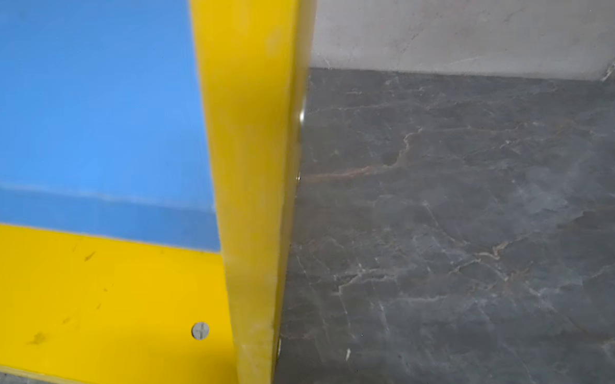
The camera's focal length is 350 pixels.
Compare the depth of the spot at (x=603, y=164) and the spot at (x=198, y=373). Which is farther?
The spot at (x=603, y=164) is further.

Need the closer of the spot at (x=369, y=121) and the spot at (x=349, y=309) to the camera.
The spot at (x=349, y=309), it seems.

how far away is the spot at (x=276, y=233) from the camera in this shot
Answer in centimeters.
About 6.3 cm.

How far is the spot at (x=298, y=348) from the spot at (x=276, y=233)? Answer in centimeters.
Roughly 14.7 cm in a straight line.

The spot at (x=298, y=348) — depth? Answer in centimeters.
Approximately 18.9 cm.

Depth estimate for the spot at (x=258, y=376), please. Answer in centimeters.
Around 11.3 cm.

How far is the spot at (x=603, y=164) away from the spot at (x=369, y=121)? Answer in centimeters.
approx 17.8 cm

